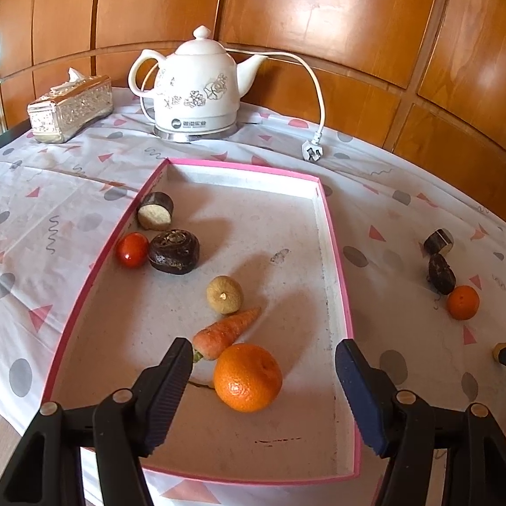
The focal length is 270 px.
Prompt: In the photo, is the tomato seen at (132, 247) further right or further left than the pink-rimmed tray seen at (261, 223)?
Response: Left

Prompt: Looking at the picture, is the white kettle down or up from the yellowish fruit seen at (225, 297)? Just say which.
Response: Up

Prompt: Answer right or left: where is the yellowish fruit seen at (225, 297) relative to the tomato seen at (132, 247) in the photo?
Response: Right

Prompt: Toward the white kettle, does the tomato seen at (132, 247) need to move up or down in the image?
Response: Up

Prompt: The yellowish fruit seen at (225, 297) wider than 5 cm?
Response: Nope

